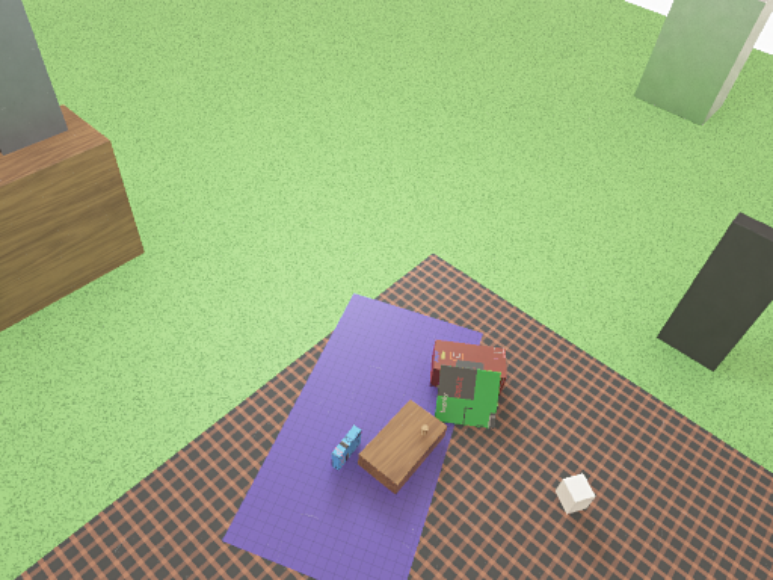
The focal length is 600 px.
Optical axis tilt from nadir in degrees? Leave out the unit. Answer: 43
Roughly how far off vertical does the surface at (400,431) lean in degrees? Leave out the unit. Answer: 90
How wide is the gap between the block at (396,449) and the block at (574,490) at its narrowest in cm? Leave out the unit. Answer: 17.3
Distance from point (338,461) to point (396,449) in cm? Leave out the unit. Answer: 8.2
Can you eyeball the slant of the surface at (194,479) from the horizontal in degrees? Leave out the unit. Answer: 0
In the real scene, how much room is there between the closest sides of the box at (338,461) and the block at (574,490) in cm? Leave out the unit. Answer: 28.7
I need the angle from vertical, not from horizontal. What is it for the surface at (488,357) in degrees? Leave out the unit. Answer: 90
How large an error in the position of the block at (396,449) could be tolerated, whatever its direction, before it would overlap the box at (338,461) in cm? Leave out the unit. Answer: 1.6
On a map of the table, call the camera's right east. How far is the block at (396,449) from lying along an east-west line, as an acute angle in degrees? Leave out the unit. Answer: 51
